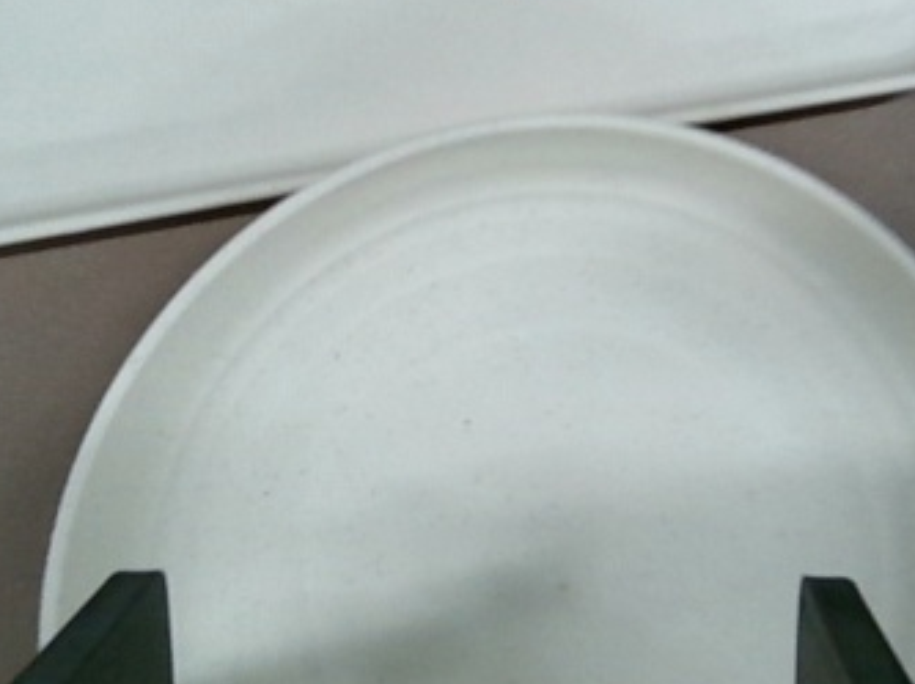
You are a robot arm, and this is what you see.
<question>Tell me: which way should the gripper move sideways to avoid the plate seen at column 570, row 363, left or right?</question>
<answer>left</answer>
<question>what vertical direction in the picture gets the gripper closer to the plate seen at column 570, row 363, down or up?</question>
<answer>up</answer>
